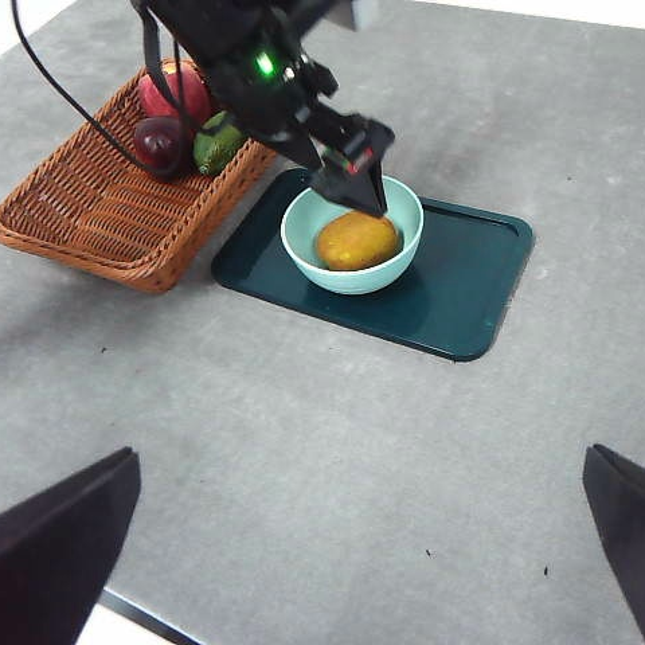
Input: Left/right offset of the golden-brown fruit with respect to the end effector in centimeters? Answer in a sentence.
Output: With respect to the gripper tips, the lateral displacement of the golden-brown fruit is 0.2 cm to the left.
Input: how far r the fingers from the teal-green bowl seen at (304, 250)
[centimeters] Tell me briefly.
Output: Distance from the fingertips to the teal-green bowl: 40.8 cm.
Input: Project the fingertip-to-dark teal plate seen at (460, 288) vector onto the approach axis: how long is it in centimeters? Answer in a sentence.
Output: For the fingertips to be even with the dark teal plate, the arm must advance 39.3 cm.
Input: Looking at the gripper, is the dark teal plate off to its left or its right? Answer in a sentence.
Output: The lateral correction needed for the dark teal plate is to the right.
